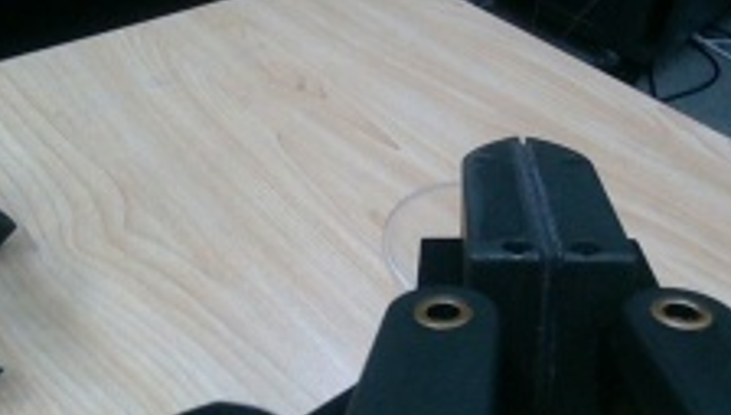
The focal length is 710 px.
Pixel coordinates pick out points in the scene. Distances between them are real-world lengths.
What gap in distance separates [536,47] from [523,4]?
121.6 cm

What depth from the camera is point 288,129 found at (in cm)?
46.0

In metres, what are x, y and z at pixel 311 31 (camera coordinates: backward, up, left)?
(-0.557, 0.138, 0.041)

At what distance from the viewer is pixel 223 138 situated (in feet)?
1.47

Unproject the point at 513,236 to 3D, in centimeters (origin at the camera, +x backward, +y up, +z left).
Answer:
(-8.4, -0.4, -1.8)

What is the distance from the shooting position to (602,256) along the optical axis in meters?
0.08

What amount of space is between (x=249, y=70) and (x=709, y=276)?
331 mm

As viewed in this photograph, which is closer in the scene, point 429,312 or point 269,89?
point 429,312

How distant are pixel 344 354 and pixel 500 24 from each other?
1.183 ft

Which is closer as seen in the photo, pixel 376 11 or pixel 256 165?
pixel 256 165

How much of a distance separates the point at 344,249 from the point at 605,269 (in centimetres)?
30.4

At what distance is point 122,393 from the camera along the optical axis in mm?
313

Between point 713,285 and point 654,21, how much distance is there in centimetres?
137.7

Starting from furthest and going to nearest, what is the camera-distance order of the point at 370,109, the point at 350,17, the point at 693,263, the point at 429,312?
the point at 350,17 > the point at 370,109 > the point at 693,263 > the point at 429,312

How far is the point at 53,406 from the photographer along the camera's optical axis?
30.7cm

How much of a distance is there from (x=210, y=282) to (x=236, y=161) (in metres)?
0.10

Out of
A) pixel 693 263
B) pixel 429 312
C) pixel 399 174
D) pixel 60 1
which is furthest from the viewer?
pixel 60 1

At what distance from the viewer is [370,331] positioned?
1.115 feet

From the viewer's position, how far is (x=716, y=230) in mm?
403

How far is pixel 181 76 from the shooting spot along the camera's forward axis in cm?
49.9

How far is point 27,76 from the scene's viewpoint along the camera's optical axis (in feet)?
1.60

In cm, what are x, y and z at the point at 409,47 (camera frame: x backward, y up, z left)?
(-54.6, 12.4, -3.5)
